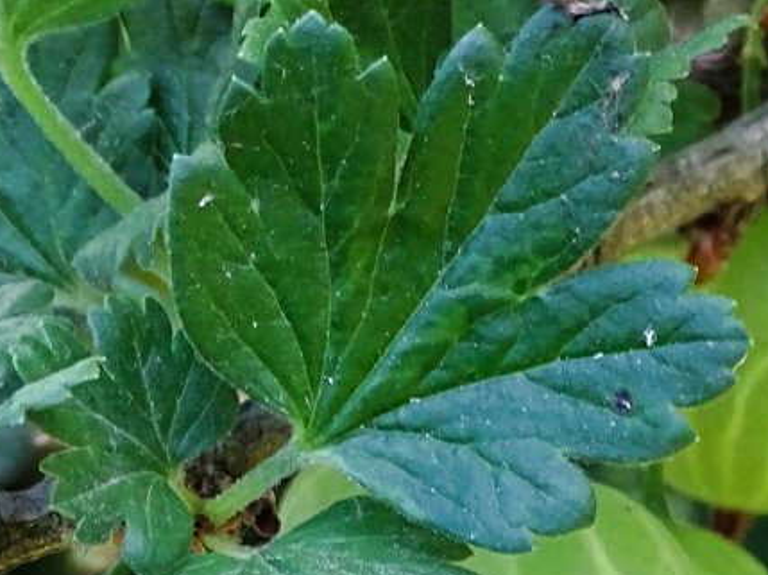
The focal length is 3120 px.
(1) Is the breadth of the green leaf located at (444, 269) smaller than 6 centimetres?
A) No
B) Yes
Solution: B) Yes
